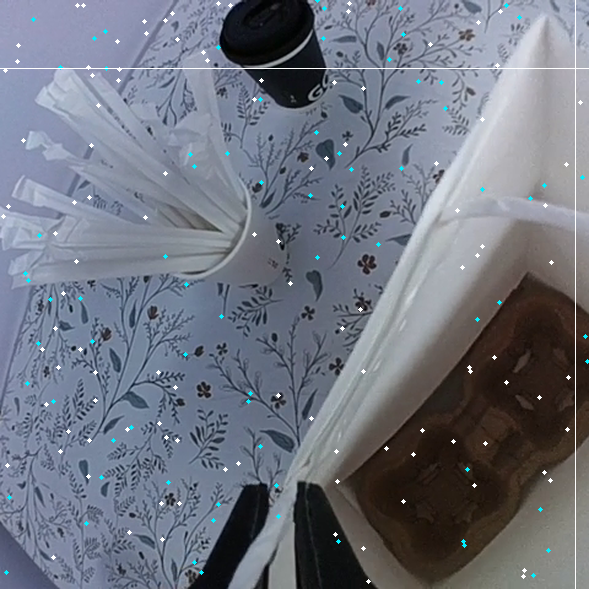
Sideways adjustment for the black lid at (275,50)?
0.6 centimetres left

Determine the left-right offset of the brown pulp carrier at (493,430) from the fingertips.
14.5 centimetres right

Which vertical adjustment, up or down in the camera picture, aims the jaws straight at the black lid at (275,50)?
up

